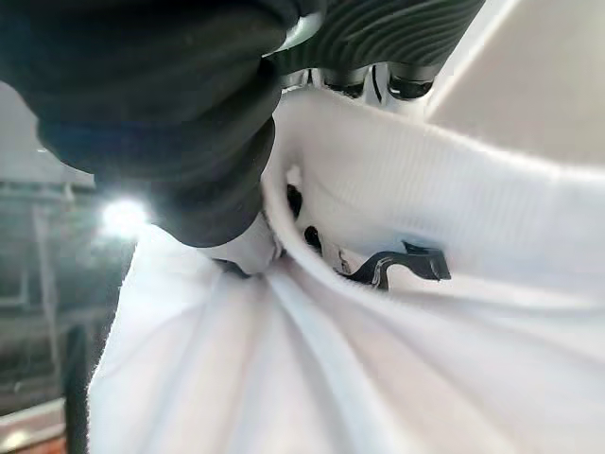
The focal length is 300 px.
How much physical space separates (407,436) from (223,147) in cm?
9.8

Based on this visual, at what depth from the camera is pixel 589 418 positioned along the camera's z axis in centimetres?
10.8

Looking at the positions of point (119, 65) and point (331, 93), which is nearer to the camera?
point (119, 65)

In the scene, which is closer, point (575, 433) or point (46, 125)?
point (46, 125)

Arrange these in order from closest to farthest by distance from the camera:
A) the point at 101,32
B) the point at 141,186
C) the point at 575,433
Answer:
1. the point at 101,32
2. the point at 141,186
3. the point at 575,433

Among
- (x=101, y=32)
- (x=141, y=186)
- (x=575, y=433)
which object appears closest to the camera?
(x=101, y=32)

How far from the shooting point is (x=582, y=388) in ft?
0.366

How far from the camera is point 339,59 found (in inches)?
3.54

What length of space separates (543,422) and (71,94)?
0.166 metres

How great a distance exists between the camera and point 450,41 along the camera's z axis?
0.088 metres

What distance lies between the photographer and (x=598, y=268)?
11.7 cm

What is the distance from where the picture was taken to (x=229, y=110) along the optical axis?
6.1 cm

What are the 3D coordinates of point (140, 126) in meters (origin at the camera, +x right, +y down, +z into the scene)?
(-0.027, -0.021, 0.054)

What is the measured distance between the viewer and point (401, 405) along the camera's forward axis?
97mm

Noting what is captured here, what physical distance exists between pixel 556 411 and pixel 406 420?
0.210ft

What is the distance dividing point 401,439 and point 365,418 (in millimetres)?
12

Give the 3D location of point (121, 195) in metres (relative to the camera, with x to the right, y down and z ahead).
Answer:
(-0.039, -0.011, 0.071)

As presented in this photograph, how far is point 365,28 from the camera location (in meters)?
0.077

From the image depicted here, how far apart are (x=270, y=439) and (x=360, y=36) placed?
11.7 centimetres

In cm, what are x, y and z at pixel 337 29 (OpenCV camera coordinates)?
(1.3, -5.4, 7.7)

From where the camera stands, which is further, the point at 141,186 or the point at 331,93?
the point at 331,93

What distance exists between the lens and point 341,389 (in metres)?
0.096

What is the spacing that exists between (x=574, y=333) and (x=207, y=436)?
0.466ft
